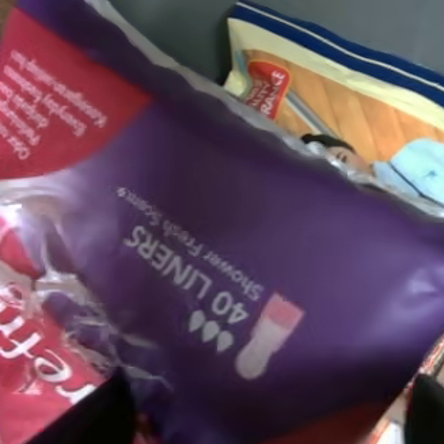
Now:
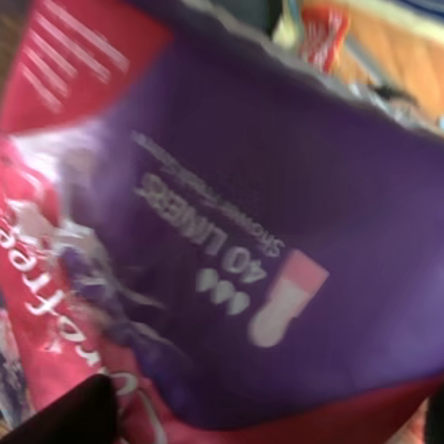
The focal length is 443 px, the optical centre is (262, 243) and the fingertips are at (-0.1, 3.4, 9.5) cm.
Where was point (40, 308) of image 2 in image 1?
[12, 351]
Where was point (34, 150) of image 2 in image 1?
out of view
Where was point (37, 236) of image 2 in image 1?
[9, 281]
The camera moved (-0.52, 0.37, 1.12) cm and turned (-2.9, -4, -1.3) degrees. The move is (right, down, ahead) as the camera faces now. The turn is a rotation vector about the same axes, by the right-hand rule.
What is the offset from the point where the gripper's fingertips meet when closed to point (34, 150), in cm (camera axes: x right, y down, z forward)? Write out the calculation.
In image 1: out of view, so can't triangulate
Depth ≈ 10.0 cm
Right of the camera = (x − centre x) × depth ÷ focal length = (34 − 262) × 10.0 ÷ 443 = -5.1 cm
Down from the camera = (y − centre y) × depth ÷ focal length = (150 − 243) × 10.0 ÷ 443 = -2.1 cm
Offset = (right, down, depth) − fingertips = (-5.1, -2.1, 10.0) − (-0.1, 3.4, 9.5) = (-5.0, -5.5, 0.5) cm
Would closing now pinch that exact spot? no
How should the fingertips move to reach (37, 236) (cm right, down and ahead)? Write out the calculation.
In image 1: (9, 281)
Lens distortion: small
With the camera's turn undone = (9, 281) rotated by (2.9, 4, 1.3) degrees = (49, 252)
Parallax in y = 252 − 236 = 16 px
Pixels from centre = 252 − 243 = 9 px
Depth = (focal length × move down − pixels from centre × move ahead) ÷ parallax = (443 × 0.37 − 9 × 1.12) ÷ 16 = (163.91 − 10.08) ÷ 16 = 153.83 ÷ 16 = 9.6 cm
Right of the camera = (x − centre x) × depth ÷ focal length = (37 − 262) × 9.6 ÷ 443 = -4.9 cm
Down from the camera = (y − centre y) × depth ÷ focal length = (236 − 243) × 9.6 ÷ 443 = -0.2 cm
Offset = (right, down, depth) − fingertips = (-4.9, -0.2, 9.6) − (-0.1, 3.4, 9.5) = (-4.8, -3.6, 0.1) cm
Would closing now pinch that exact spot? no
